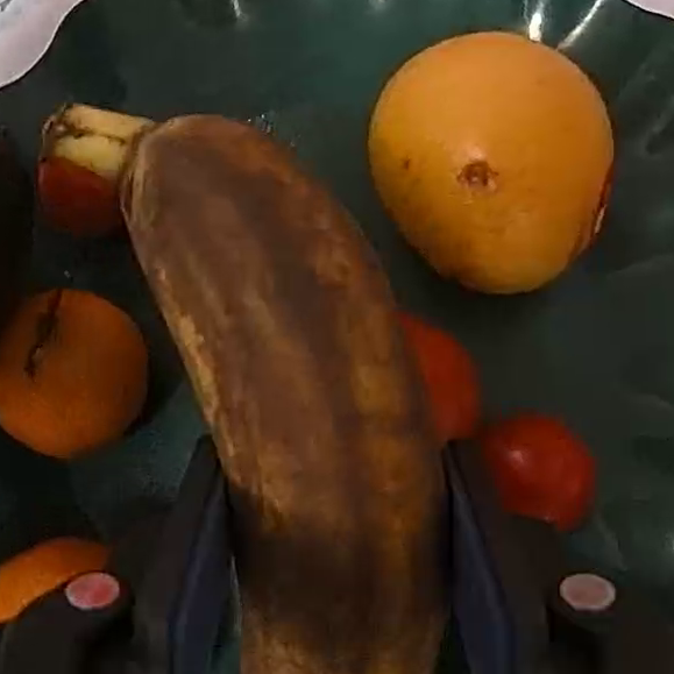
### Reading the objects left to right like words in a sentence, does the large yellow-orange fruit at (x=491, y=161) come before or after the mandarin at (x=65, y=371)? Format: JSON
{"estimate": "after"}

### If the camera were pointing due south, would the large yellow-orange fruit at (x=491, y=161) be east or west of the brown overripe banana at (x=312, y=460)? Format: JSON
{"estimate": "west"}

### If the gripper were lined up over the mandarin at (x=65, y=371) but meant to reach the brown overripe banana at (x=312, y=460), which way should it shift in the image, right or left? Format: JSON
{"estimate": "right"}

